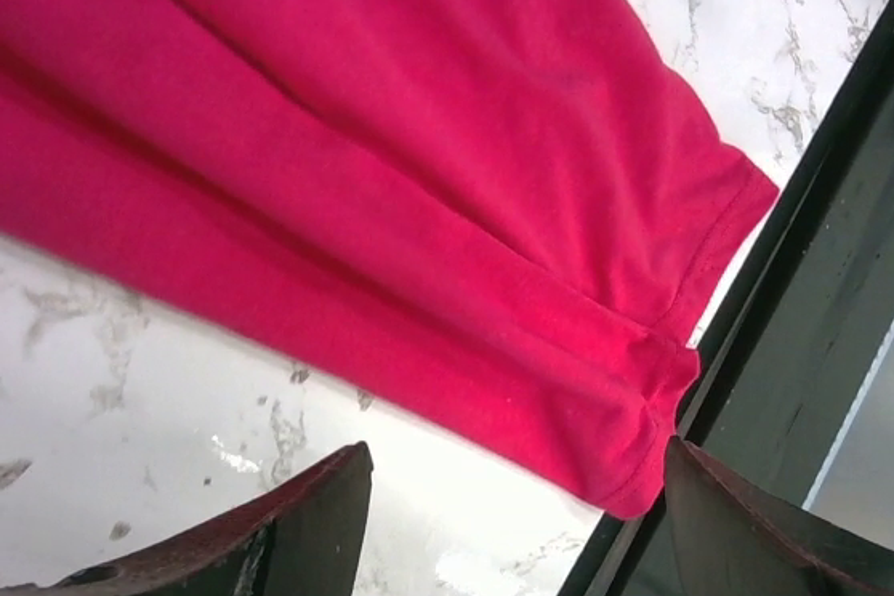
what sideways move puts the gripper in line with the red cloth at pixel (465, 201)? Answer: 0.7 inches left
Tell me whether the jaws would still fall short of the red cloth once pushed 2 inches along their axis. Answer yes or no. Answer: yes
